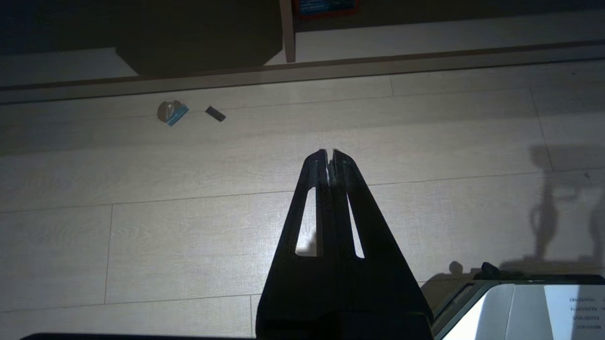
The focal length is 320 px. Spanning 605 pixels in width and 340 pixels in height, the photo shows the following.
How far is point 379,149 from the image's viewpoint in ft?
2.27

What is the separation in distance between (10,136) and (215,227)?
0.53m

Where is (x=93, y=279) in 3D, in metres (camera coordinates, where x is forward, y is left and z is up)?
(0.632, 0.418, -0.220)

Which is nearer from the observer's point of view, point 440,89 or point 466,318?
point 466,318

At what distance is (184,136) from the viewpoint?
0.71m

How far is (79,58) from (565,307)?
36.67 inches

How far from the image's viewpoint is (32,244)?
0.66 meters

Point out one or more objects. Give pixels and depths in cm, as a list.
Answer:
- floor (180, 230): 65.4 cm

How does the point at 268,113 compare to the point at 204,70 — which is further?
the point at 268,113

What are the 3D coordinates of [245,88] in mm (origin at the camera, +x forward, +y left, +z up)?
(736, 131, 185)

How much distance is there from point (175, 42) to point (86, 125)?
279mm

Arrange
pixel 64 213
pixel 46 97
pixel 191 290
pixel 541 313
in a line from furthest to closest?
pixel 46 97 → pixel 64 213 → pixel 191 290 → pixel 541 313

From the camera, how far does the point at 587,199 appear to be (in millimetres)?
656

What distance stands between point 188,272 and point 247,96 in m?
0.40

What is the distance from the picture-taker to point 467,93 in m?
0.72

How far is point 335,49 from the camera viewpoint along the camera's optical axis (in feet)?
2.21

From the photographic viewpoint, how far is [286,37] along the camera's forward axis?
1.960 ft

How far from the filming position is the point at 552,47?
67.1 centimetres
